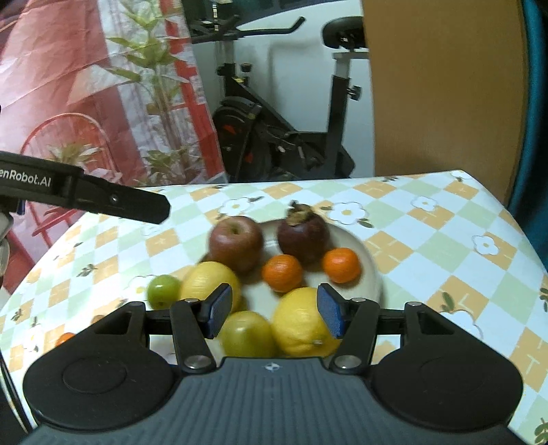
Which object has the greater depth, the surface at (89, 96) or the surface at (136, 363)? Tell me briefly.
The surface at (89, 96) is more distant.

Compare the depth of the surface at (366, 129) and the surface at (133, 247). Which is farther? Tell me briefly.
The surface at (366, 129), by depth.

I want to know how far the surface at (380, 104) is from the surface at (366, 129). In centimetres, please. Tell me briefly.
Just about 67.6 centimetres.

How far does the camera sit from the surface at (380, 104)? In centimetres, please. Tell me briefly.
Estimated at 42.6 centimetres.

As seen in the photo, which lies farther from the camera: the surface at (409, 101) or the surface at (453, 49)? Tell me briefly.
The surface at (409, 101) is further.

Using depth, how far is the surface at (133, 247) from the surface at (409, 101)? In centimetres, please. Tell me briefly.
They're about 54.7 centimetres apart.

